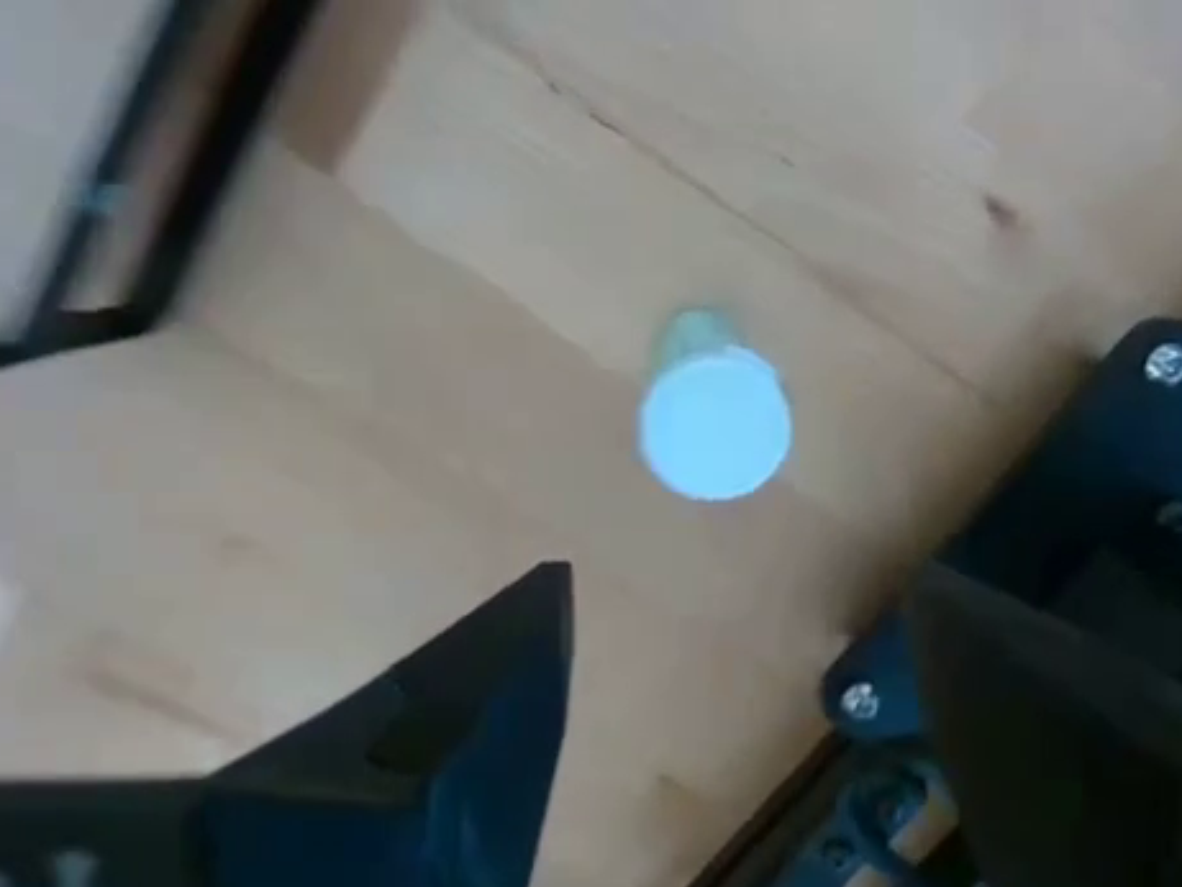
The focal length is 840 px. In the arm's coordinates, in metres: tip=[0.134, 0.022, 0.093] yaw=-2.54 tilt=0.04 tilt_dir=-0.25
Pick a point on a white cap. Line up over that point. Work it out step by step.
White cap: pixel (714, 414)
Where the gripper would land: (738, 487)
Offset right in the picture ≈ -0.005 m
Offset up in the picture ≈ 0.013 m
Picture right, in the arm's axes = (cos(yaw), sin(yaw)) = (cos(-2.54), sin(-2.54)) = (-0.824, -0.566)
Picture up, in the arm's axes = (-sin(yaw), cos(yaw)) = (0.566, -0.824)
Move = offset right × picture right + offset up × picture up = -0.005 × (-0.824, -0.566) + 0.013 × (0.566, -0.824) = (0.011, -0.008) m
Target = tip + move = (0.134, 0.022) + (0.011, -0.008) = (0.145, 0.014) m
Length of the move = √(0.011² + (-0.008)²) = 0.014 m
Lined up already (within 0.02 m)? 0.014 < 0.02, so yes
